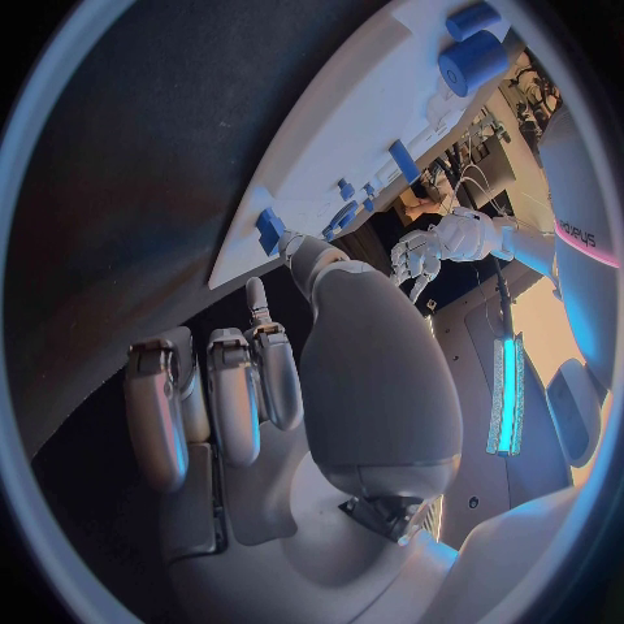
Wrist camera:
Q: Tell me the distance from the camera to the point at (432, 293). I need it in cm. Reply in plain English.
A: The distance from the camera to the point at (432, 293) comes out to 246.3 centimetres.
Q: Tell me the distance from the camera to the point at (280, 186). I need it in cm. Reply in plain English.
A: The distance from the camera to the point at (280, 186) comes out to 9.7 centimetres.
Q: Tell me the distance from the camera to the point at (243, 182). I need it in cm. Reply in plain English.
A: The distance from the camera to the point at (243, 182) comes out to 9.7 centimetres.
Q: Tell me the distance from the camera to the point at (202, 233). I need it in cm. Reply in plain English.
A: The distance from the camera to the point at (202, 233) comes out to 10.7 centimetres.
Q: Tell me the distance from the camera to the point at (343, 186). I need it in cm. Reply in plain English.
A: The distance from the camera to the point at (343, 186) comes out to 14.5 centimetres.
